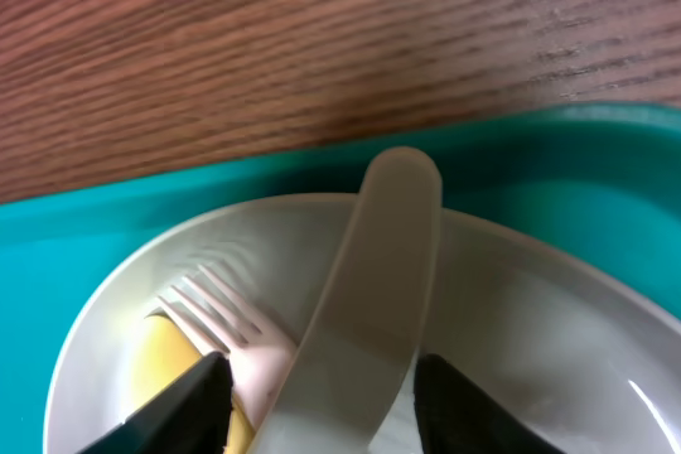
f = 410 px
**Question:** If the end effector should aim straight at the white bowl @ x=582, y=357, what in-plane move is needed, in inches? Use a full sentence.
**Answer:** Depth aside, aligning with the white bowl needs a move of 2.1 inches right and 0.5 inches up.

